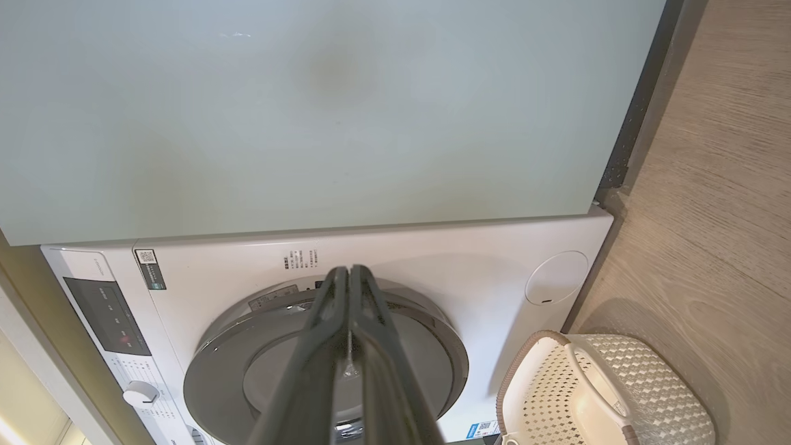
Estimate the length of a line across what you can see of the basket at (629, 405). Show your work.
Real span ≈ 30.2 cm
Edge pixels: (496, 405), (703, 405)
Span in the image = 703 - 496 = 207 px
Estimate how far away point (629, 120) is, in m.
0.42
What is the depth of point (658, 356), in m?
0.44
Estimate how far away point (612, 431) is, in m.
0.53
